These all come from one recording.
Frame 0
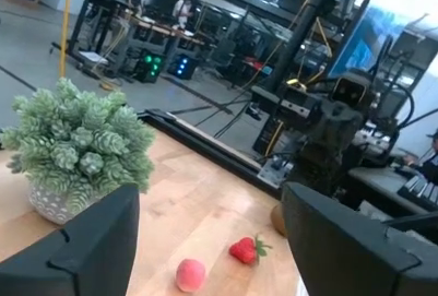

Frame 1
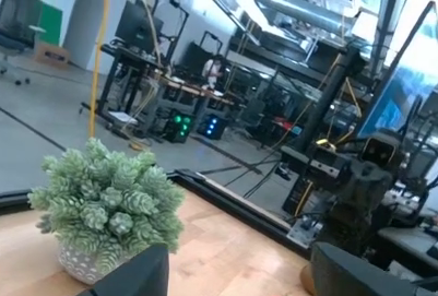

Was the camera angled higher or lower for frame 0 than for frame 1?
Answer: lower
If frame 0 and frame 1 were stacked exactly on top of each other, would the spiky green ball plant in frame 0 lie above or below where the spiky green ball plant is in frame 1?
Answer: above
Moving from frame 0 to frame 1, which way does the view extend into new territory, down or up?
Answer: up
